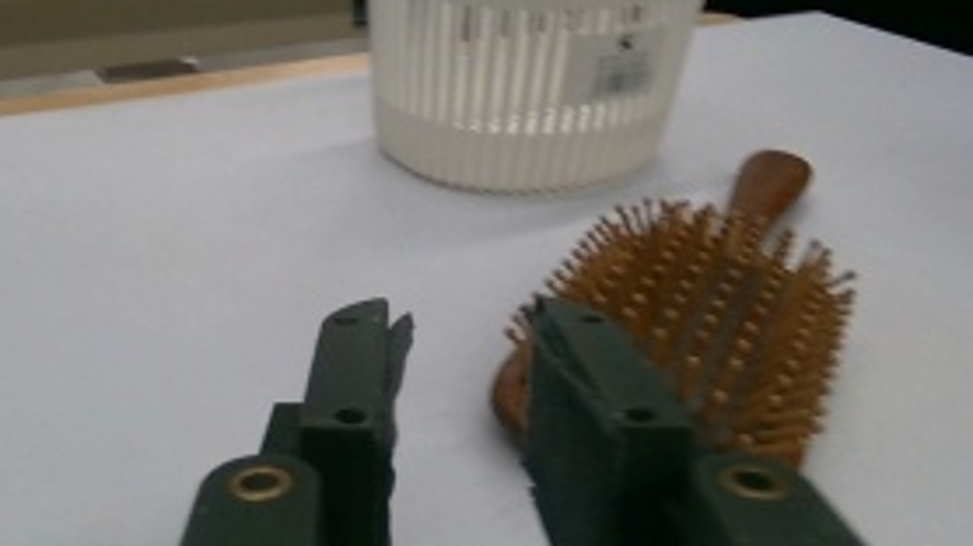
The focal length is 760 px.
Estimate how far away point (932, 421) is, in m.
0.228
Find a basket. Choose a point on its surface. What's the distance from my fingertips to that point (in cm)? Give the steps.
Where the fingertips would meet: at (447, 369), depth ≈ 11.4 cm
Basket: at (533, 5), depth ≈ 28.9 cm
Ahead = object depth − fingertip depth = 28.9 − 11.4 = 17.5 cm
Right of the fingertips ≈ 4.8 cm
Down from the fingertips ≈ -12.7 cm
Total distance = √(ahead² + right² + down²) = √(17.5² + 4.8² + (-12.7)²) = 22.1 cm
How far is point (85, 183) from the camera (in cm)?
34.9
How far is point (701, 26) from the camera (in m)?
0.599
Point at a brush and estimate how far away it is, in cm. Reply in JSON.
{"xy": [722, 299], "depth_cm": 22.4}
